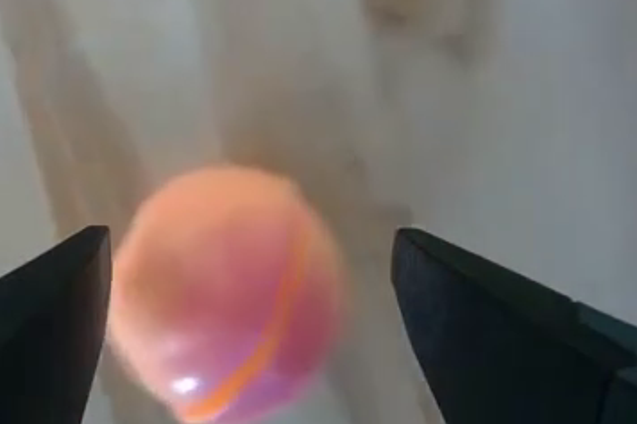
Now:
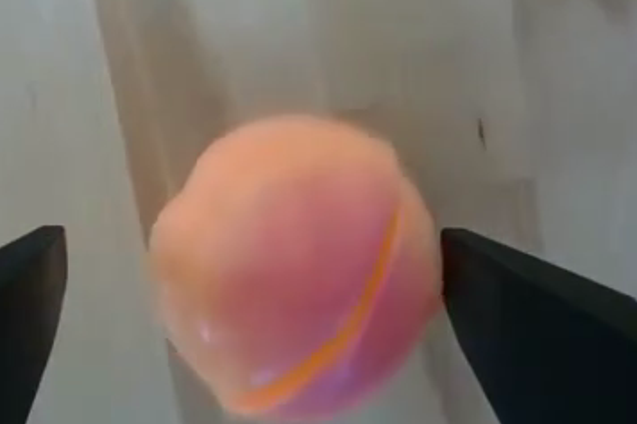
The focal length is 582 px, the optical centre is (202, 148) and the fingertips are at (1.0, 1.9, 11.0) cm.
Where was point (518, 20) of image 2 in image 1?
[379, 71]
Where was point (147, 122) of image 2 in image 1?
[66, 175]
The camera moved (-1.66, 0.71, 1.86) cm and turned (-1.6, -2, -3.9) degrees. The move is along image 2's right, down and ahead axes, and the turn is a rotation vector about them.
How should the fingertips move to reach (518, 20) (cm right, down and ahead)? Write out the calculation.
In image 1: (379, 71)
Lens distortion: small
Corrected for the turn = (379, 71) rotated by (1.6, 2, 3.9) degrees = (408, 67)
Parallax in x = 408 - 518 = -110 px
Pixels from centre = 408 - 202 = 206 px
Depth = (focal length * move right - pixels from centre * move ahead) / parallax = (582 * (-1.66) - 206 * 1.86) / (-110) = (-966.12 - 383.16) / (-110) = -1349.28 / (-110) = 12.3 cm
Right of the camera = (x - centre x) * depth / focal length = (518 - 202) * 12.3 / 582 = 6.7 cm
Down from the camera = (y - centre y) * depth / focal length = (20 - 148) * 12.3 / 582 = -2.7 cm
Offset = (right, down, depth) - fingertips = (6.7, -2.7, 12.3) - (1.0, 1.9, 11.0) = (5.7, -4.6, 1.3) cm
Would the fingertips close on that exact spot? no
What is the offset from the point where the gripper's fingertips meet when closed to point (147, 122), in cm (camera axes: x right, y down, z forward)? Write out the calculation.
In image 1: (66, 175)
Lens distortion: small
Corrected for the turn = (66, 175) rotated by (1.6, 2, 3.9) degrees = (86, 150)
Parallax in x = 86 - 147 = -61 px
Pixels from centre = 86 - 202 = -116 px
Depth = (focal length * move right - pixels from centre * move ahead) / parallax = (582 * (-1.66) - (-116) * 1.86) / (-61) = (-966.12 - (-215.76)) / (-61) = -750.36 / (-61) = 12.3 cm
Right of the camera = (x - centre x) * depth / focal length = (147 - 202) * 12.3 / 582 = -1.2 cm
Down from the camera = (y - centre y) * depth / focal length = (122 - 148) * 12.3 / 582 = -0.5 cm
Offset = (right, down, depth) - fingertips = (-1.2, -0.5, 12.3) - (1.0, 1.9, 11.0) = (-2.2, -2.4, 1.3) cm
Would the fingertips close on that exact spot? no
